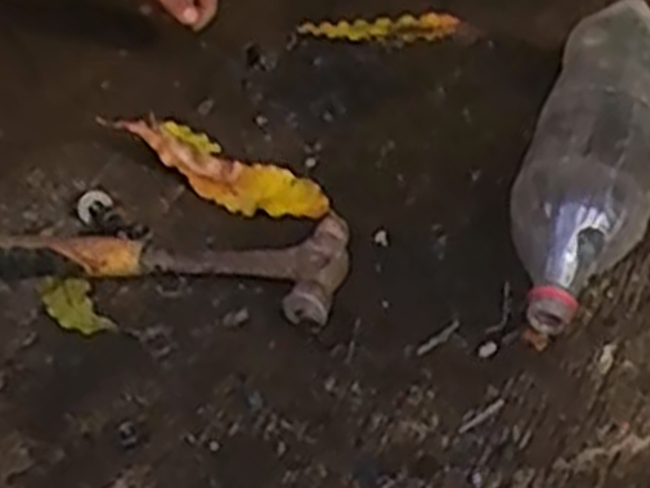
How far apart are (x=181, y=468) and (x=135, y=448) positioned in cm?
3.6

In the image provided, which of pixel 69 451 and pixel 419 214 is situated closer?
pixel 69 451

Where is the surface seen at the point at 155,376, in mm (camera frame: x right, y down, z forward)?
(-115, 90, 781)

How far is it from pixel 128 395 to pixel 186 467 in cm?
7.2

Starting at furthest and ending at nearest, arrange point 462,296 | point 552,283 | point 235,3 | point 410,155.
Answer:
point 235,3 > point 410,155 > point 462,296 > point 552,283

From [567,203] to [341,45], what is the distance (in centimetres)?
32.8

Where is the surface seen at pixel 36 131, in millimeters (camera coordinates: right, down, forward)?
(-254, -100, 1014)

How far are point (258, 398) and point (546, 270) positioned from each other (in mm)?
208

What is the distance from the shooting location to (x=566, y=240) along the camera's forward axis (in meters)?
0.700

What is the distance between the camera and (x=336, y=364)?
0.758 metres

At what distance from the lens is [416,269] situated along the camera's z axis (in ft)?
2.611

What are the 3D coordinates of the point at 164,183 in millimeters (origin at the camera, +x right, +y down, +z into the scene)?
(-124, -47, 887)

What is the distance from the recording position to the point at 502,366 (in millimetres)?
726

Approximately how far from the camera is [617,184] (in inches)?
27.93

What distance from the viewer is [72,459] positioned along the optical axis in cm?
75.2

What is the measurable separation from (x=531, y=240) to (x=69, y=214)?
381 mm

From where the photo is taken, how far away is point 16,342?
83.0cm

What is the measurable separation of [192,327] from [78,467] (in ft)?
0.403

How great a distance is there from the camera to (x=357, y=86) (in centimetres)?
94.3

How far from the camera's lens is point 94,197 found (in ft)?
2.915

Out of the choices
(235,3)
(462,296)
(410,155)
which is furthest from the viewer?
(235,3)

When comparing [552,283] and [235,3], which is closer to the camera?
[552,283]

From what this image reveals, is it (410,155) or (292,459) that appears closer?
(292,459)
